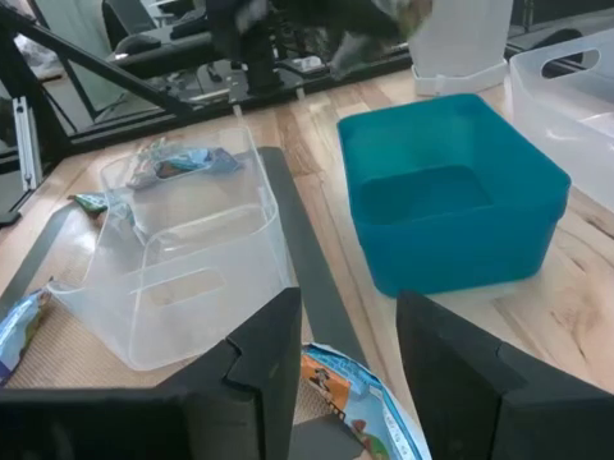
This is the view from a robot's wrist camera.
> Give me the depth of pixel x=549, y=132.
Estimated at 34.0 cm.
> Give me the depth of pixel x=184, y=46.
Estimated at 83.8 cm.
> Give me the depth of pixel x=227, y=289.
Estimated at 24.7 cm.
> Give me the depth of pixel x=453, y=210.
Estimated at 34.5 cm.
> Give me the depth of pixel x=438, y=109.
Estimated at 37.7 cm.
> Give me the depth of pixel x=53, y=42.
Estimated at 62.4 cm.
